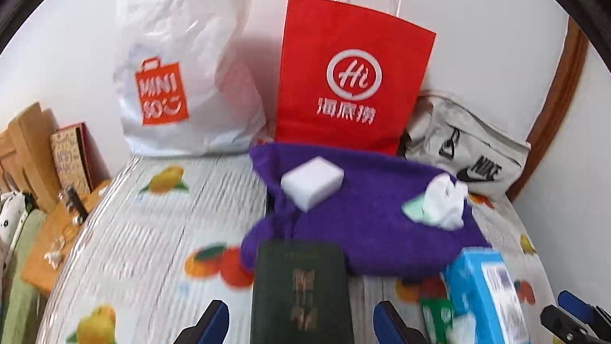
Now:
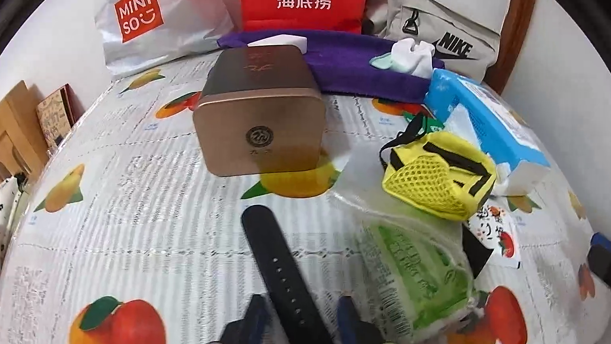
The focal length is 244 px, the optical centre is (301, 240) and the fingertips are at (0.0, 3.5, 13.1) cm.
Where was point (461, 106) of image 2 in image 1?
[472, 315]
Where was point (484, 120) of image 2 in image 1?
[486, 327]
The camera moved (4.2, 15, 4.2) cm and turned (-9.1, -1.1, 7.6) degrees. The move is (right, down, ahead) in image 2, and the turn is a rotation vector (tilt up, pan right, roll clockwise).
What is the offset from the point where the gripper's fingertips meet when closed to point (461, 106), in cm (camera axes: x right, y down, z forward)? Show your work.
In image 1: (472, 315)
Lens distortion: too large to triangulate
Depth by eye ≈ 16.8 cm
Right of the camera ≈ 15.2 cm
Down from the camera ≈ -12.7 cm
From the fingertips = (right, down, depth) - fingertips = (15.2, -12.7, 16.8) - (0.0, 3.5, 13.1) = (15.2, -16.2, 3.7) cm
If I closed now, would that point be between the fingertips? no
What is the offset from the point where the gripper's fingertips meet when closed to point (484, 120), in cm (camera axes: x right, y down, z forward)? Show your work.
In image 1: (486, 327)
Lens distortion: too large to triangulate
Depth by eye ≈ 16.0 cm
Right of the camera ≈ 17.3 cm
Down from the camera ≈ -11.4 cm
From the fingertips = (right, down, depth) - fingertips = (17.3, -11.4, 16.0) - (0.0, 3.5, 13.1) = (17.3, -14.9, 2.9) cm
If I closed now, would that point be between the fingertips? no
